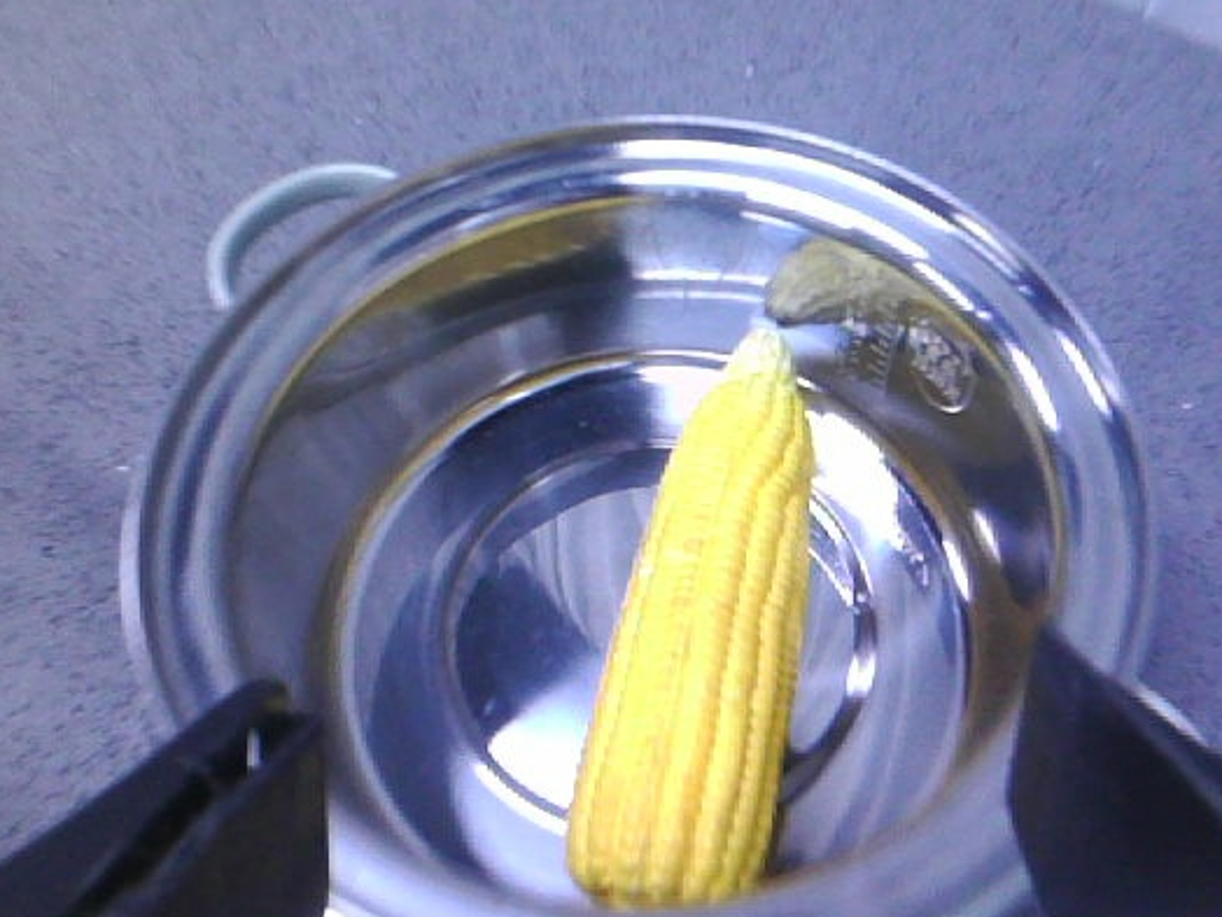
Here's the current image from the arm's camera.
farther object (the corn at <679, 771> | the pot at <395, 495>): The pot
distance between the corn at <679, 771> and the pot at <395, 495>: 15 centimetres
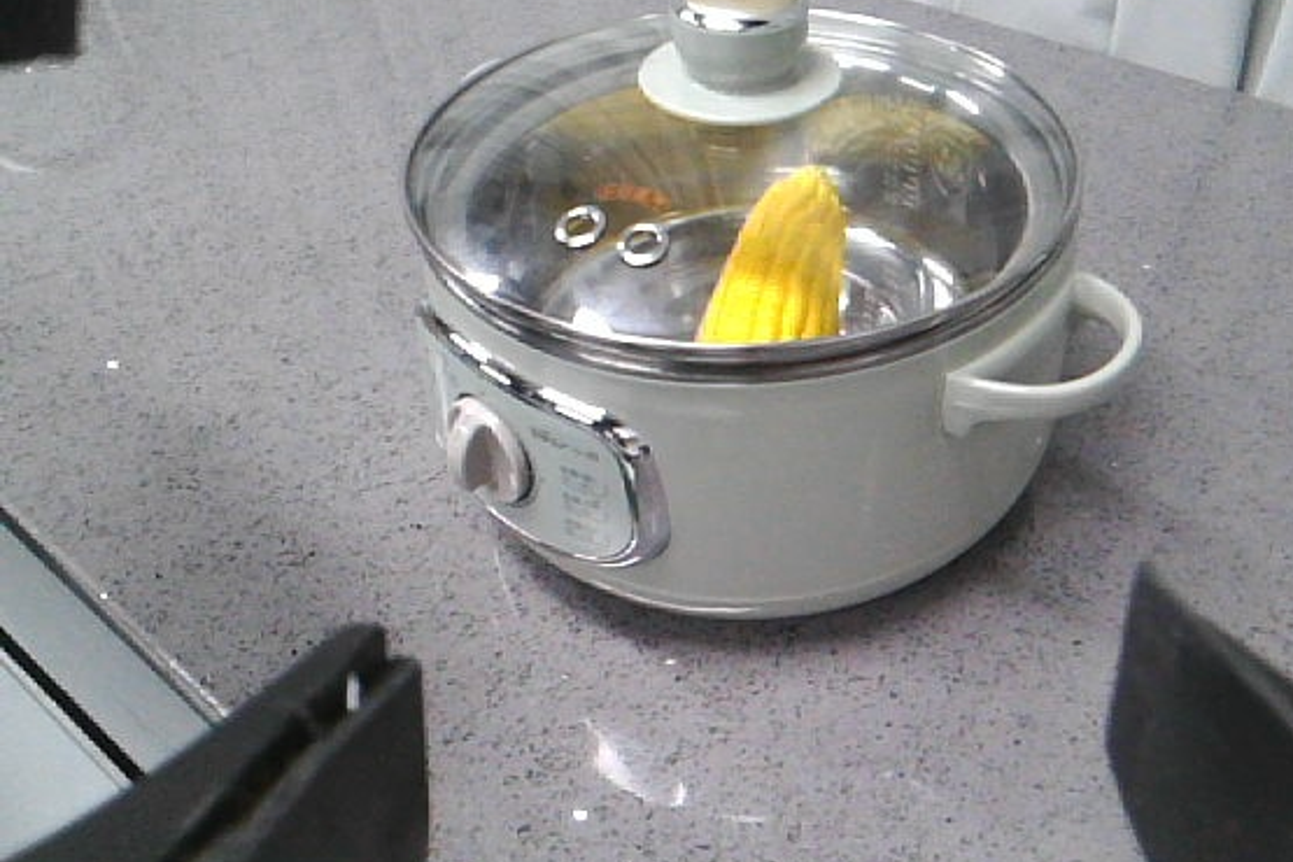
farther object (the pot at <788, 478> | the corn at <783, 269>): The corn
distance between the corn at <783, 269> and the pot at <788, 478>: 11 centimetres
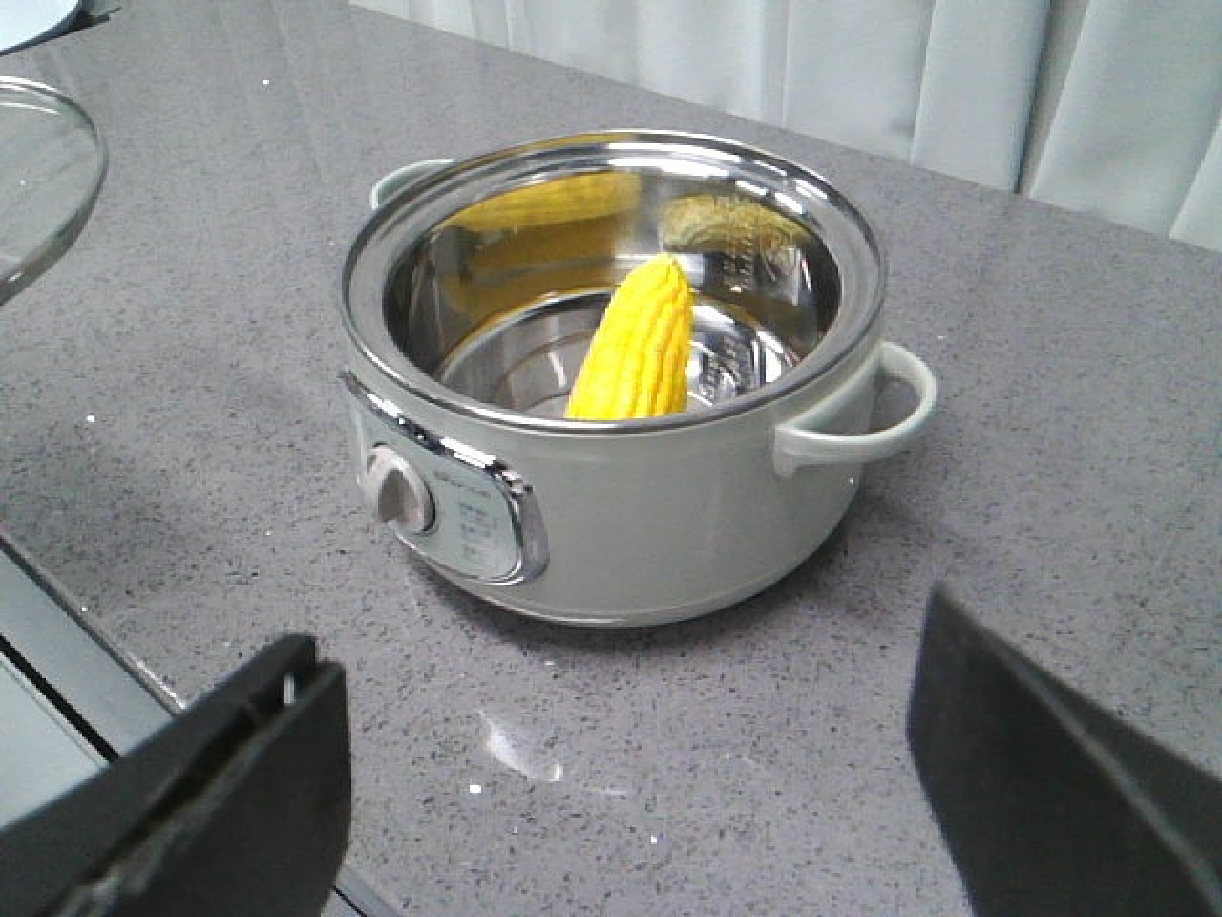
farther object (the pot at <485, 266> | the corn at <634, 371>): The pot
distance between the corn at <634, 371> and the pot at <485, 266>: 12 centimetres
